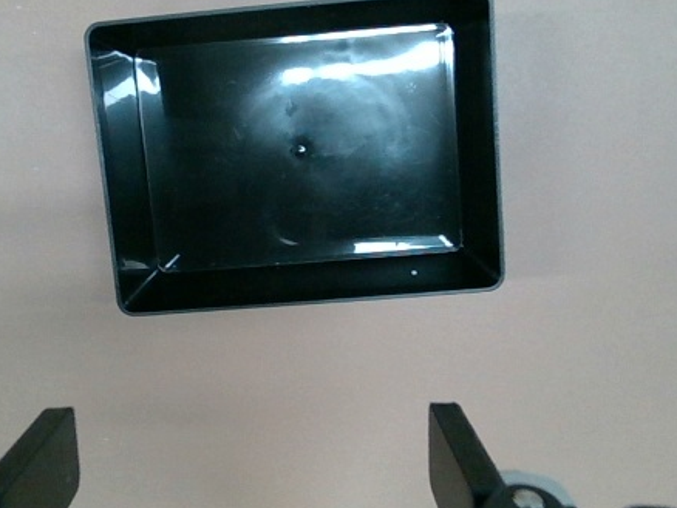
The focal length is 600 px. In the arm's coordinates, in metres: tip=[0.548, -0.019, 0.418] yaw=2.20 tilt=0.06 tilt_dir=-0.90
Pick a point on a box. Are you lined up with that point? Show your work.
Box: at (297, 164)
Spot straight below the gripper: (306, 207)
Gap right in the image ≈ -0.008 m
Gap up in the image ≈ 0.042 m
Image right, in the arm's axes = (cos(yaw), sin(yaw)) = (cos(2.20), sin(2.20)) = (-0.589, 0.808)
Image up, in the arm's axes = (-sin(yaw), cos(yaw)) = (-0.808, -0.589)
Move = gap right × image right + gap up × image up = -0.008 × (-0.589, 0.808) + 0.042 × (-0.808, -0.589) = (-0.029, -0.031) m
Goal = tip + move = (0.548, -0.019) + (-0.029, -0.031) = (0.519, -0.050) m
Length of the move = √((-0.029)² + (-0.031)²) = 0.042 m
Lined up (within 0.02 m)? 0.042 ≥ 0.02, so no
